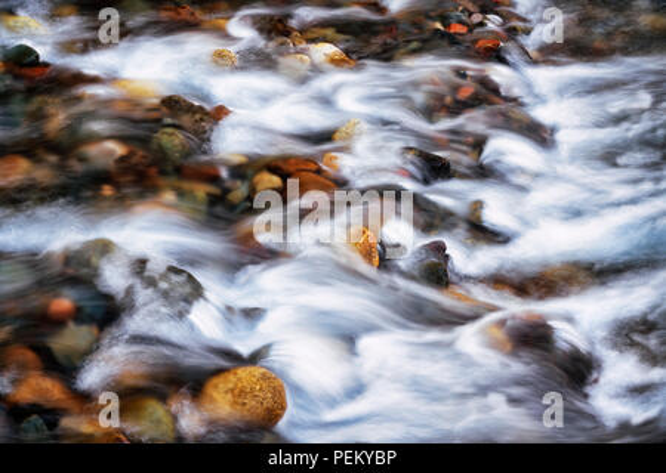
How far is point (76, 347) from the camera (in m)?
2.902
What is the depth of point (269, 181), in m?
4.238
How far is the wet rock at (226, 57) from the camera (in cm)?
589.1
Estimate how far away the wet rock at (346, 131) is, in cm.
504.7
